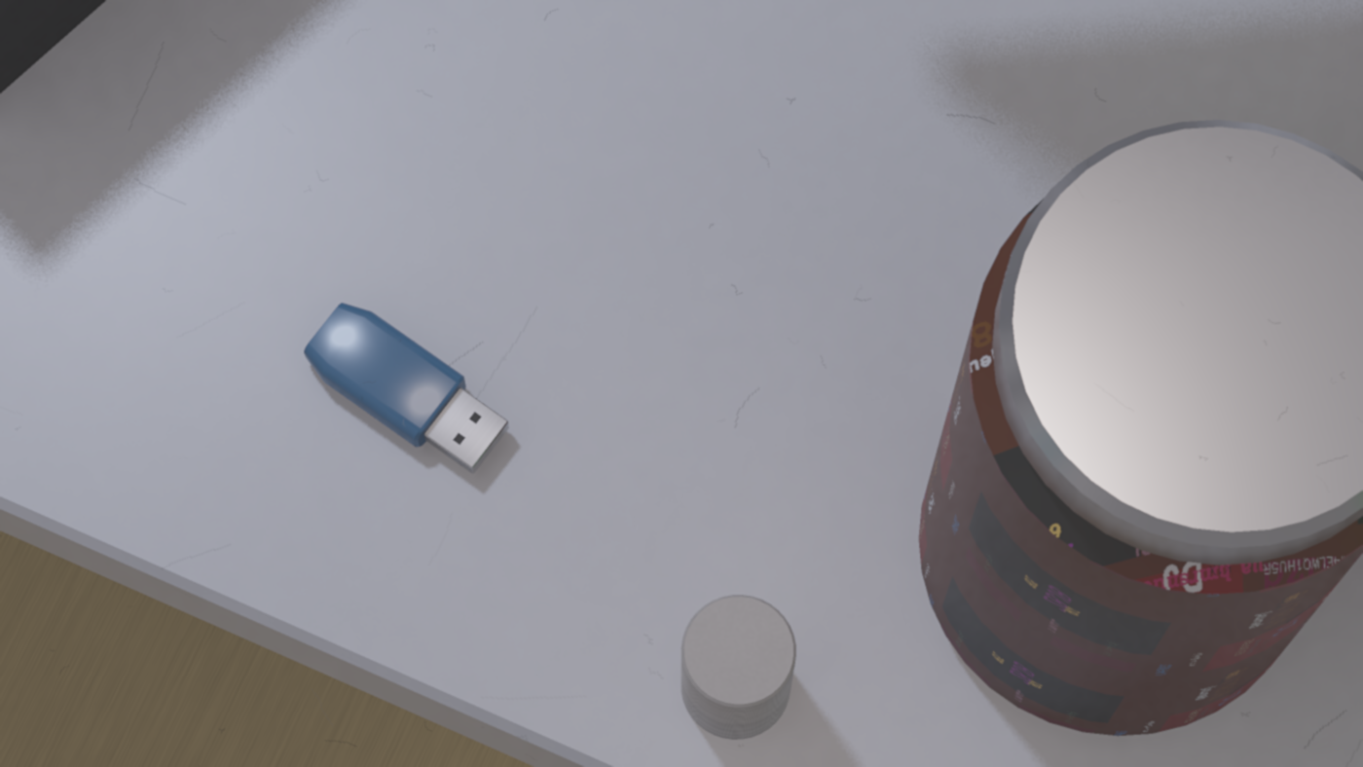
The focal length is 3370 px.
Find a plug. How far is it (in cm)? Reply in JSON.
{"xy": [403, 385], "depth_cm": 66.0}
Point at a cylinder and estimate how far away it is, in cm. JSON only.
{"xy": [737, 666], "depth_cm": 62.0}
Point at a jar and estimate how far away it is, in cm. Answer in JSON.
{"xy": [1156, 429], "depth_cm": 51.8}
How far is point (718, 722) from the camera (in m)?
0.636
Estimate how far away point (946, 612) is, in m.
0.637
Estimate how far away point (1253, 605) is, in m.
0.543
